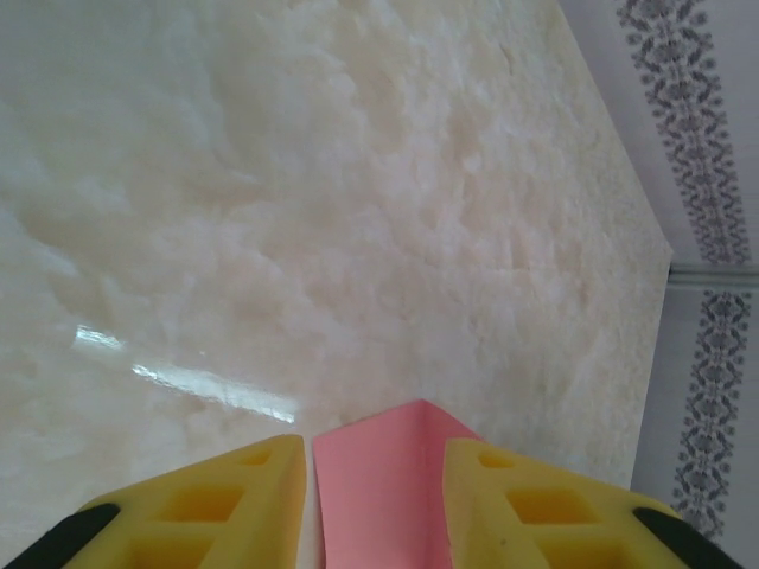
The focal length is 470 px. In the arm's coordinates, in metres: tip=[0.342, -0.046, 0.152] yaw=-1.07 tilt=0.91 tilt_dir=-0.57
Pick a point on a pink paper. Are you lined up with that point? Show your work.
Pink paper: at (381, 462)
Spot straight below the gripper: (115, 355)
Error right in the image ≈ 0.156 m
Error up in the image ≈ -0.094 m
Image right, in the arm's axes = (cos(yaw), sin(yaw)) = (cos(-1.07), sin(-1.07)) = (0.480, -0.877)
Image up, in the arm's axes = (-sin(yaw), cos(yaw)) = (0.877, 0.480)
Move = error right · image right + error up · image up = 0.156 · (0.480, -0.877) + (-0.094) · (0.877, 0.480) = (-0.008, -0.182) m
Target = tip + move = (0.342, -0.046) + (-0.008, -0.182) = (0.334, -0.228) m
Distance to move = √((-0.008)² + (-0.182)²) = 0.182 m
Lined up (within 0.02 m)? 0.182 ≥ 0.02, so no
